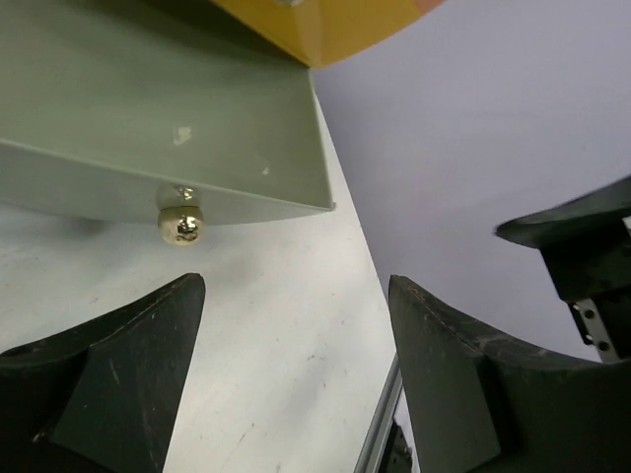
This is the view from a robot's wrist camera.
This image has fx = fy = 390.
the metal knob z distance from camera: 19 cm.
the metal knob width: 2 cm.
